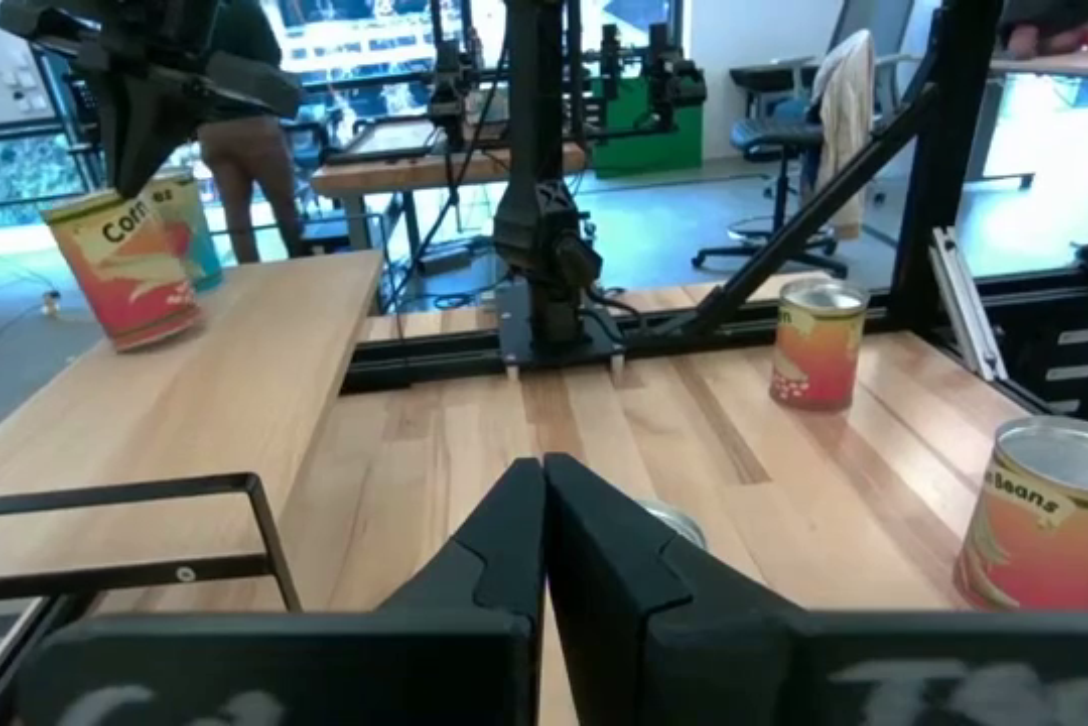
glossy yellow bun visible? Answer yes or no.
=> No.
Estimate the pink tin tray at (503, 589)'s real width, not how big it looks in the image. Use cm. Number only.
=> No pink tin tray in this image.
At which pixel can you see an orange corn can, and how far away, in cm?
=> (129, 255), 42.0 centimetres
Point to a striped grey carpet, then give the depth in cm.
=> Not in view.
